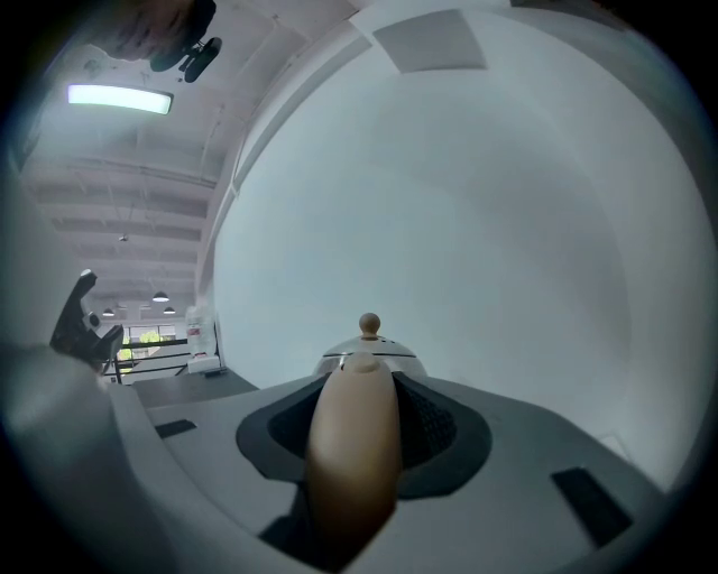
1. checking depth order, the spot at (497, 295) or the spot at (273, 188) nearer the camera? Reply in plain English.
The spot at (497, 295) is closer.
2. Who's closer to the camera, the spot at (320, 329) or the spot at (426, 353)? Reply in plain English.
The spot at (426, 353).
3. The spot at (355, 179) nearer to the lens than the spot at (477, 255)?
no
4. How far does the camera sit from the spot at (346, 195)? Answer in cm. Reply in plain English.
It's 35.5 cm away.
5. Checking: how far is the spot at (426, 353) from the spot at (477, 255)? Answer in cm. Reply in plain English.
Straight line: 16.3 cm.
